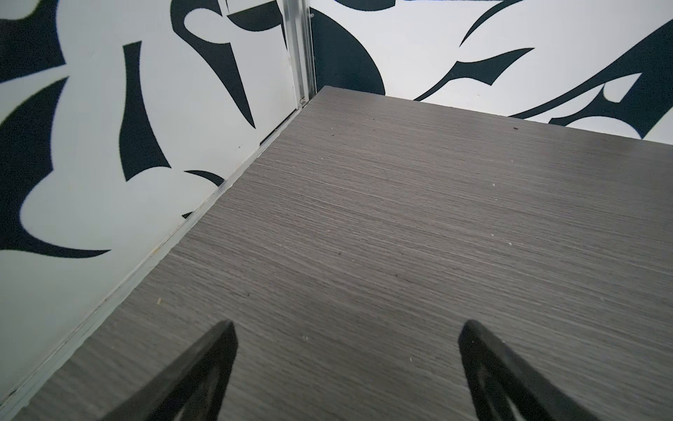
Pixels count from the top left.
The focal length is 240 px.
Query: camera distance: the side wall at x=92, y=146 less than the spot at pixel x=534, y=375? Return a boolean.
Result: false
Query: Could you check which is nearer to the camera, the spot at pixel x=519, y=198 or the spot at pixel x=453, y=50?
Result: the spot at pixel x=519, y=198
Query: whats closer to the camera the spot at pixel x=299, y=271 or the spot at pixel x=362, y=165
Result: the spot at pixel x=299, y=271
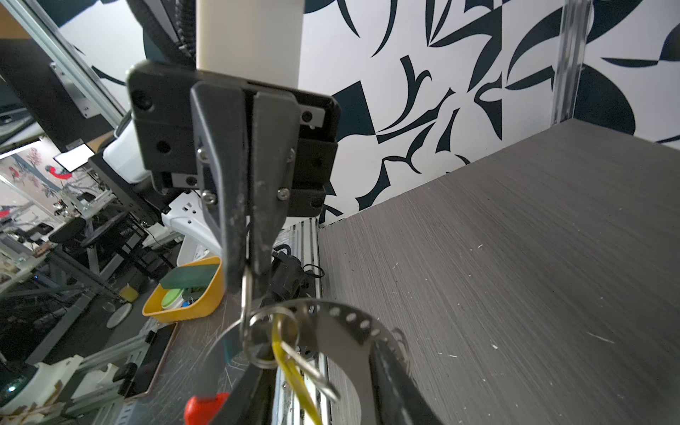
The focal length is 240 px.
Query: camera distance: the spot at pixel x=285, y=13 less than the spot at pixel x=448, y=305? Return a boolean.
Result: true
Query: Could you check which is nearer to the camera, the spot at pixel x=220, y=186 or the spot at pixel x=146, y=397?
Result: the spot at pixel x=220, y=186
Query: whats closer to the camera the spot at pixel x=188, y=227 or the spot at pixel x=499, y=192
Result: the spot at pixel x=188, y=227
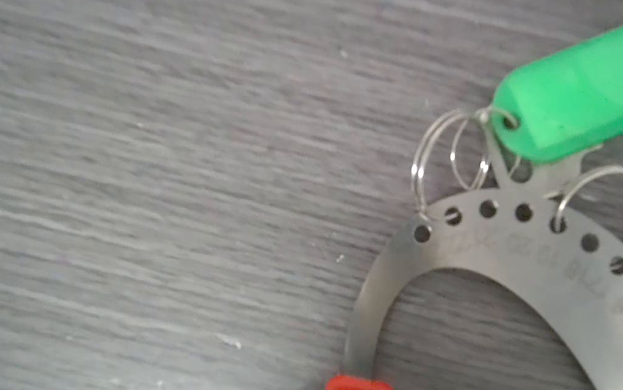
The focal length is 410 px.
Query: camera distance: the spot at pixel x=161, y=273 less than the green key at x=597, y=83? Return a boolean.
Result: false
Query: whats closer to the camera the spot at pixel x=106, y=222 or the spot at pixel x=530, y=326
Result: the spot at pixel x=530, y=326
